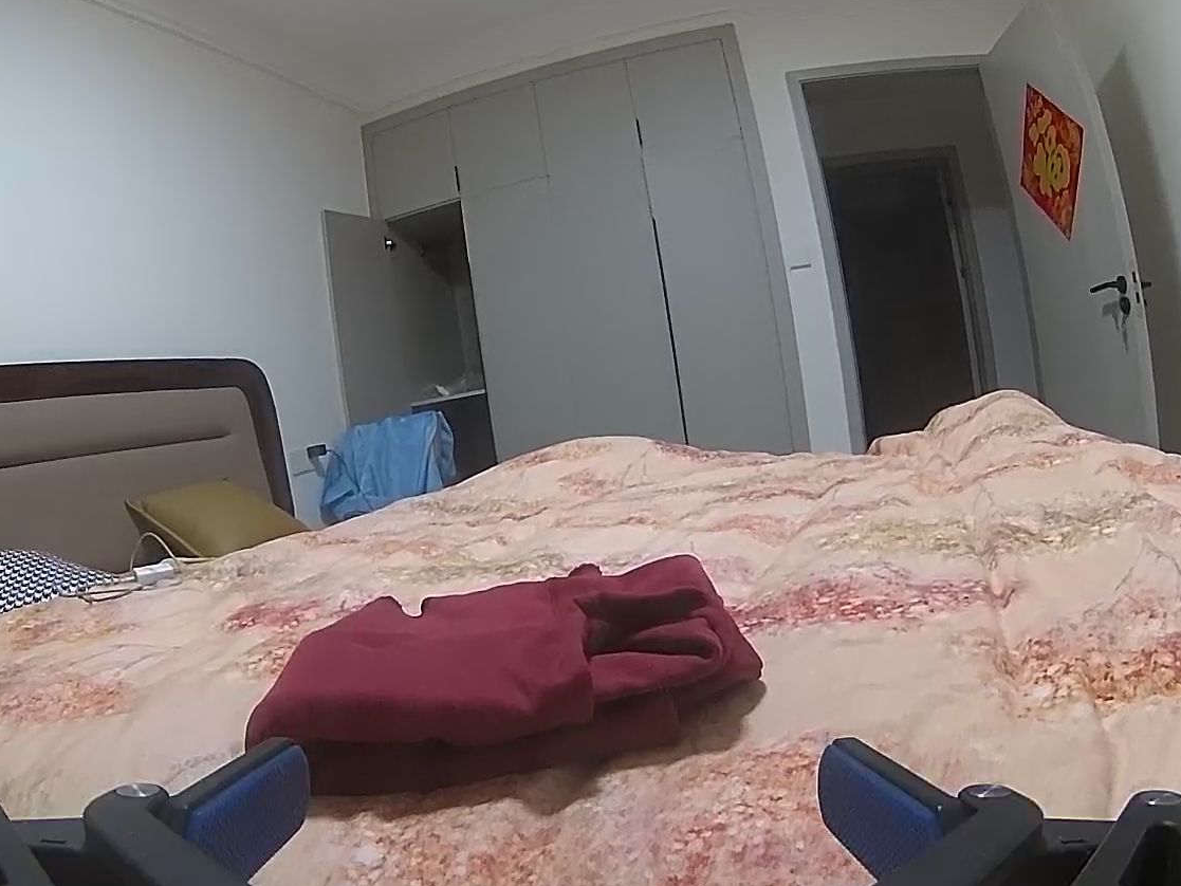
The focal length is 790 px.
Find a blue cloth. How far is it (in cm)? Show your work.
Location: (398, 458)
Endpoints: (323, 481), (452, 438)
Apparent span = √((452 - 323)² + (481 - 438)²) = 136 px
Actual span ≈ 53.9 cm
Distance = focal length · actual span / apparent span = 790 · 53.9 / 136 = 313.1 cm
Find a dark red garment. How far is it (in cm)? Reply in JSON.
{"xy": [580, 667], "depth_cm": 34.5}
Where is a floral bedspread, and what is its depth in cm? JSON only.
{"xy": [1027, 601], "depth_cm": 46.7}
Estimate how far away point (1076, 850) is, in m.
0.074
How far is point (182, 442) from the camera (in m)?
2.041
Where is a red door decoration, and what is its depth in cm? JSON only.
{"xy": [1050, 133], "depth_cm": 203.8}
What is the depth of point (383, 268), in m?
3.453
